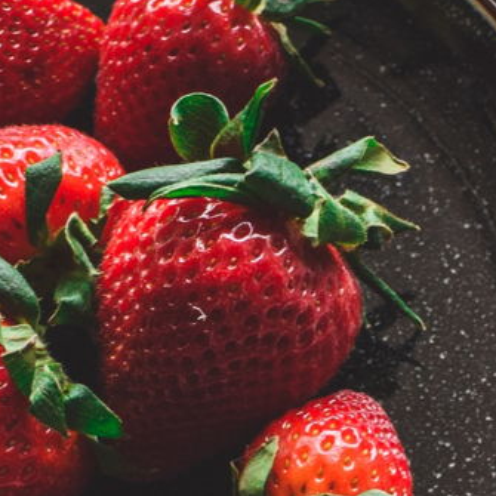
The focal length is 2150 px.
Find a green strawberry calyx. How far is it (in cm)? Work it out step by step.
Location: (276, 181)
Endpoints: (171, 139), (410, 230)
Span in the image = sqrt((410 - 171)**2 + (230 - 139)**2) = 256 px
True span ~ 3.3 cm
Depth = focal length * true span / span in the image = 2150 * 3.3 / 256 = 27.7 cm
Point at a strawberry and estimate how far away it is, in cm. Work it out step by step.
Location: (227, 283)
Endpoints: (142, 478), (267, 83)
Span in the image = sqrt((267 - 142)**2 + (478 - 83)**2) = 414 px
True span ~ 5.4 cm
Depth = focal length * true span / span in the image = 2150 * 5.4 / 414 = 28.0 cm
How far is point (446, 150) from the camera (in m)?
0.319
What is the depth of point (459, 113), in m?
0.319
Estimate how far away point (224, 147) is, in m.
0.281
